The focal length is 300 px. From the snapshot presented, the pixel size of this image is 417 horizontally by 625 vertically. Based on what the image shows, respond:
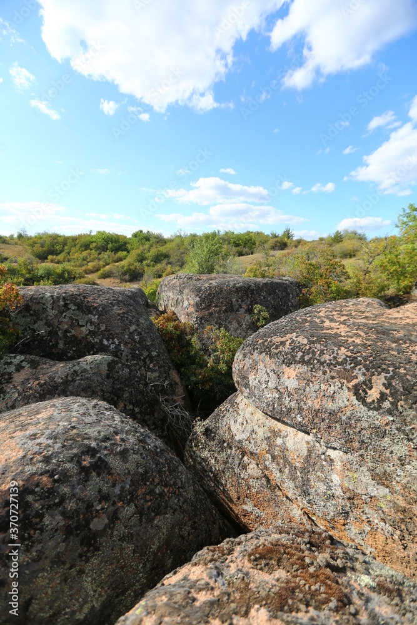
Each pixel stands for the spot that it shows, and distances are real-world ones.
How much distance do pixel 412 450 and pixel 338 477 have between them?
84 centimetres

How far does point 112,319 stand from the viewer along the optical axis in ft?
20.0

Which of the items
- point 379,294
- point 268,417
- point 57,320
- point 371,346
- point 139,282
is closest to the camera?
point 371,346

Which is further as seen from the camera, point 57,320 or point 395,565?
point 57,320

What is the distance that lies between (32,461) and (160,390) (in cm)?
309

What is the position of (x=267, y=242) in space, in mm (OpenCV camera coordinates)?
(6752, -8010, 34062)

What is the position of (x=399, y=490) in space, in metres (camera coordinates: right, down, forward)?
(1.85, 1.73, 2.88)

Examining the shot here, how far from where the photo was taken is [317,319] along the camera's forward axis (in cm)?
441

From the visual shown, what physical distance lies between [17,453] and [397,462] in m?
3.69

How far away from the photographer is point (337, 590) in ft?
6.77

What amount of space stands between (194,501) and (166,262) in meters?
28.0

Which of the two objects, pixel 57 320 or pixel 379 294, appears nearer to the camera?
pixel 57 320

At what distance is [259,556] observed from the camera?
2.39 m

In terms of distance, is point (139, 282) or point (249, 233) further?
point (249, 233)

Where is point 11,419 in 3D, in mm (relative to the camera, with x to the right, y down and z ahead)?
(-2394, 1303, 3604)

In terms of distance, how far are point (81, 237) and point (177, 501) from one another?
39726 mm

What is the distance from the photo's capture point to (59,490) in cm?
271

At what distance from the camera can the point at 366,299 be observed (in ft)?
16.9

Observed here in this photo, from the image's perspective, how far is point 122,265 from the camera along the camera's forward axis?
2911 cm

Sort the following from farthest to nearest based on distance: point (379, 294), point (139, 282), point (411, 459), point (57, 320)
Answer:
point (139, 282)
point (379, 294)
point (57, 320)
point (411, 459)

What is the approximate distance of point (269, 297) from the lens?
8383mm

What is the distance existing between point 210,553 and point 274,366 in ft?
7.12

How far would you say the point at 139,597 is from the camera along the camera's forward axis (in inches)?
111
